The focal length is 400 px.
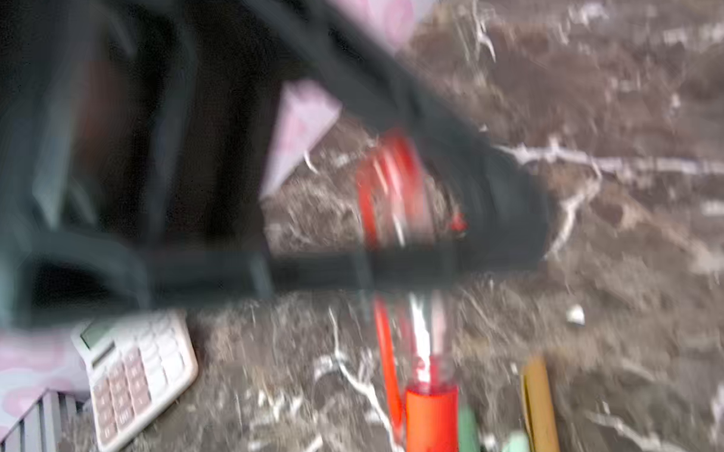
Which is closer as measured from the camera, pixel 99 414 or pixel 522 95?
pixel 522 95

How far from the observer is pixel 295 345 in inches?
14.12

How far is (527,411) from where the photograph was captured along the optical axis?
21.6cm

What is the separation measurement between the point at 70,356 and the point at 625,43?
689 mm

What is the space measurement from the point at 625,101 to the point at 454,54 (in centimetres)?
20.7

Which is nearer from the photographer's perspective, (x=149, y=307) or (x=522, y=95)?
(x=149, y=307)

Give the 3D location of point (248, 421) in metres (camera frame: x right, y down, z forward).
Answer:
(-0.093, 0.155, 0.343)

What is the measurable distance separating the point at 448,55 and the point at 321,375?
34.7 centimetres

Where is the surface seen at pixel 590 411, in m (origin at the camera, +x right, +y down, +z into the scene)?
(0.131, 0.099, 0.204)

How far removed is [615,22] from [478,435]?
1.162ft

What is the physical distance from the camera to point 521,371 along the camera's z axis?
0.237m

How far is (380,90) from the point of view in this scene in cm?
6.8

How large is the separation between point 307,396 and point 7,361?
403 mm

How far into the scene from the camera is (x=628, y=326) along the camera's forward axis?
0.215m

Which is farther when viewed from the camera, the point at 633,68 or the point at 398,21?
the point at 398,21

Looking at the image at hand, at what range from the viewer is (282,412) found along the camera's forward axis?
1.074ft

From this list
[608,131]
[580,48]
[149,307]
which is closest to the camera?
[149,307]

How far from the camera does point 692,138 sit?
0.253 metres

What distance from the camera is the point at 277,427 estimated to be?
0.322 meters

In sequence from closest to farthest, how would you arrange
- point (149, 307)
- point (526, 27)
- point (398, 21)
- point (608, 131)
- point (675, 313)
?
point (149, 307) < point (675, 313) < point (608, 131) < point (526, 27) < point (398, 21)

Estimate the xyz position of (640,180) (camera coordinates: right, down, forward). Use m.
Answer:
(0.197, -0.031, 0.258)

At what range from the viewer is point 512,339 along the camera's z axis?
0.252 m

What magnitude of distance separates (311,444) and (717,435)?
0.256 m
